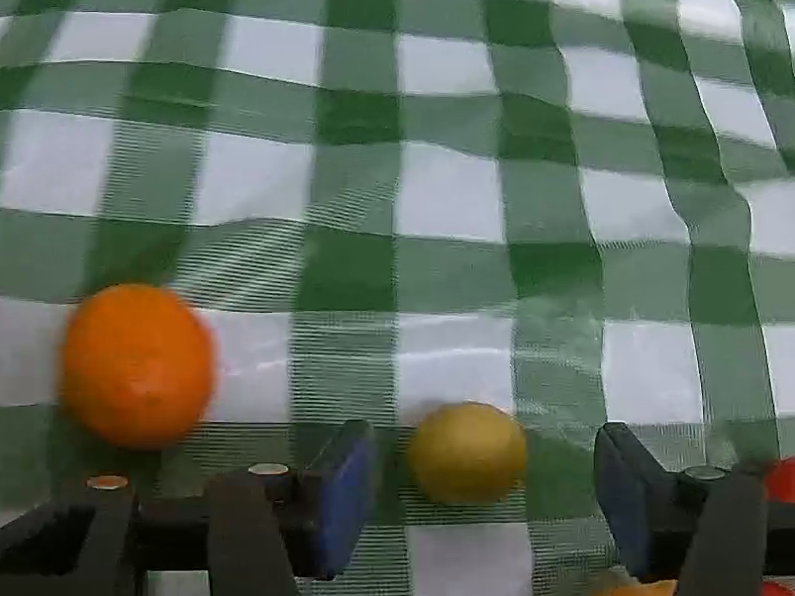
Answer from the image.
To place the green checked cloth at (733, 30) at the tan round fruit at (468, 449), the robot would have to move it horizontally to the left in the image.
the on-screen vertical direction for getting the tan round fruit at (468, 449) to the orange fruit at (139, 351) is up
Considering only the image's vertical axis, the way the green checked cloth at (733, 30) lies from the tan round fruit at (468, 449) is up.
To place the orange fruit at (139, 351) at the green checked cloth at (733, 30), the robot would have to move it horizontally to the right in the image.
toward the green checked cloth at (733, 30), the camera-relative depth direction for the orange fruit at (139, 351): farther
